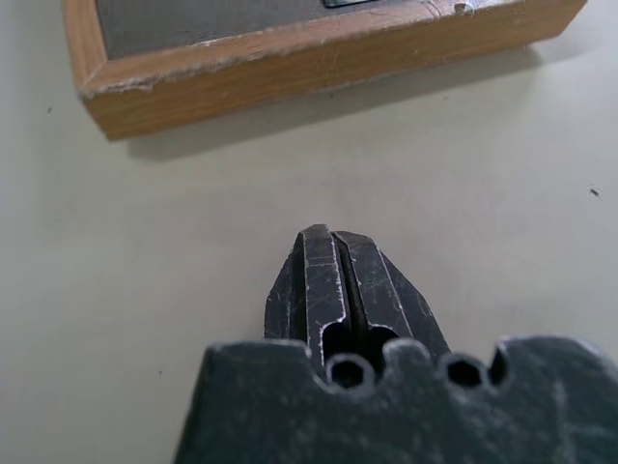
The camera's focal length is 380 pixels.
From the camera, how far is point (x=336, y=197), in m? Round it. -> The distance between the lens and point (x=336, y=197) is 0.13 metres.
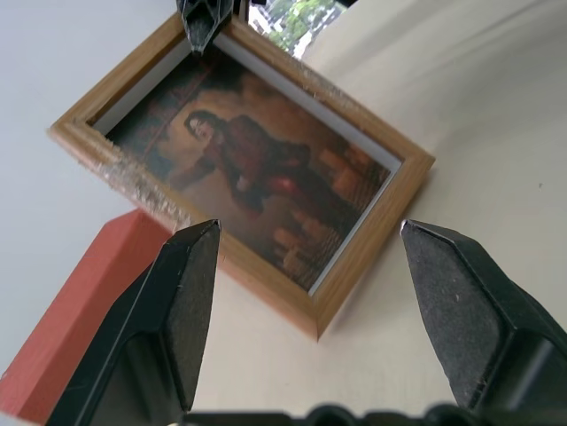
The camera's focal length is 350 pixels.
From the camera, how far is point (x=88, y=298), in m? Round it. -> The distance between the lens and point (x=88, y=298) is 0.32 metres.
